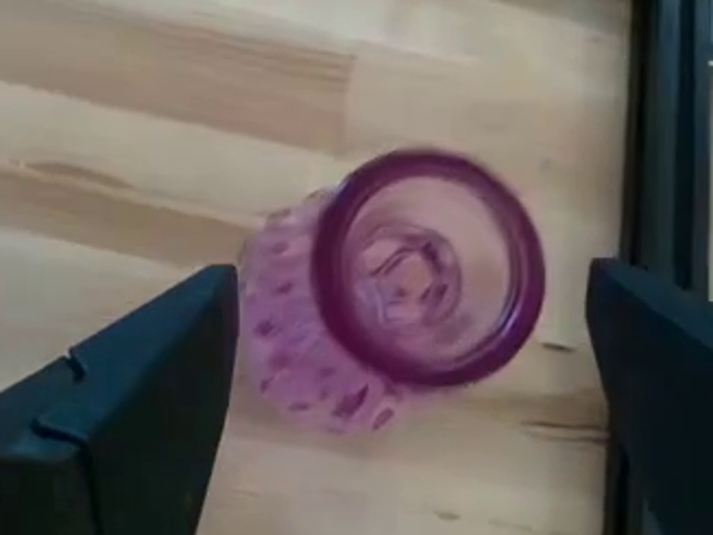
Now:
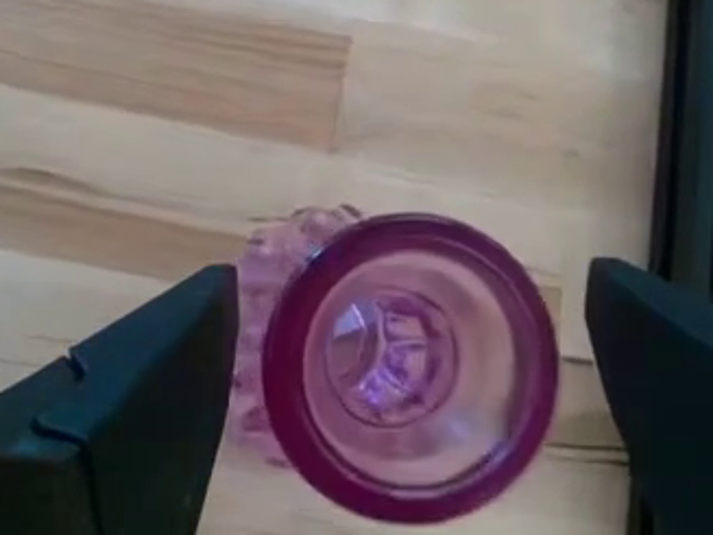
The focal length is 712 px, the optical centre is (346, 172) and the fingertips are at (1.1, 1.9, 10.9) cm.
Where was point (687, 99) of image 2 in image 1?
[648, 116]
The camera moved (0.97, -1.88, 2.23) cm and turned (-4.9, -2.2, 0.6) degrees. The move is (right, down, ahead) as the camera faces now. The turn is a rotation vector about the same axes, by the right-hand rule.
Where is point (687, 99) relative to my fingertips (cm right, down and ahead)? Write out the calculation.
In image 1: (648, 116)
Lens distortion: small
Without the rotation = (648, 116) rotated by (4.9, 2.2, -0.6) degrees = (683, 49)
Shift in y = 49 − 99 = -50 px
Pixels from centre = 49 − 172 = -123 px
Depth = (focal length × move down − pixels from centre × move ahead) ÷ shift = (712 × (-1.88) − (-123) × 2.23) ÷ (-50) = (-1338.56 − (-274.29)) ÷ (-50) = -1064.27 ÷ (-50) = 21.3 cm
Right of the camera = (x − centre x) × depth ÷ focal length = (687 − 346) × 21.3 ÷ 712 = 10.2 cm
Down from the camera = (y − centre y) × depth ÷ focal length = (99 − 172) × 21.3 ÷ 712 = -2.2 cm
From the fingertips = (right, down, depth) − fingertips = (10.2, -2.2, 21.3) − (1.1, 1.9, 10.9) = (9.1, -4.1, 10.4) cm
Between the fingers? no
